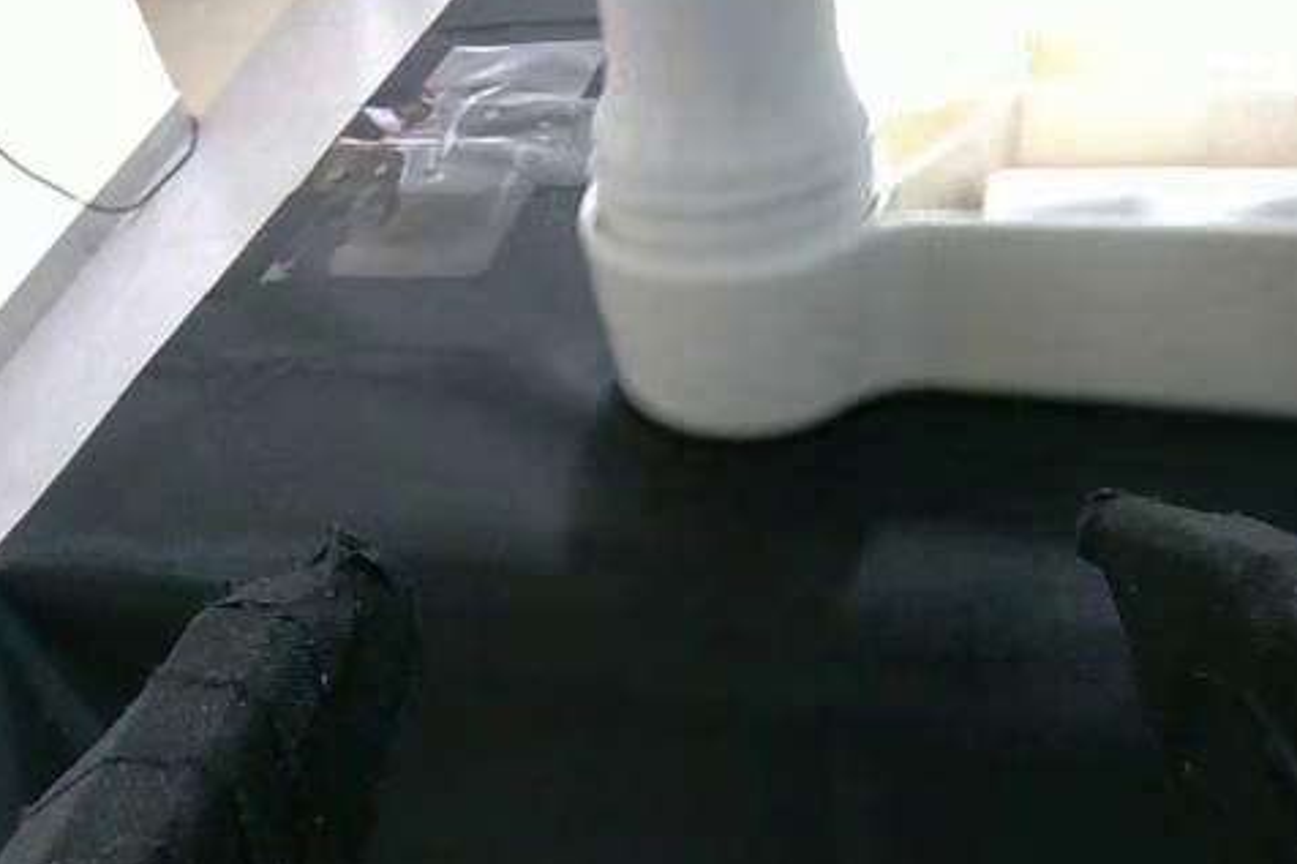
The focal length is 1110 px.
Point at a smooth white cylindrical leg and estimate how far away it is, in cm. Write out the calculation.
Pixel: (728, 211)
Opposite edges: (601, 114), (862, 109)
Size in the image = sqrt((862 - 601)^2 + (114 - 109)^2) = 261 px
Physical size ≈ 4.8 cm
Depth = focal length * physical size / size in the image = 1110 * 4.8 / 261 = 20.4 cm
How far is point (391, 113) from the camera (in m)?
0.373
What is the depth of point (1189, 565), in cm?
8.6
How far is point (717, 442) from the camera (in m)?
0.221
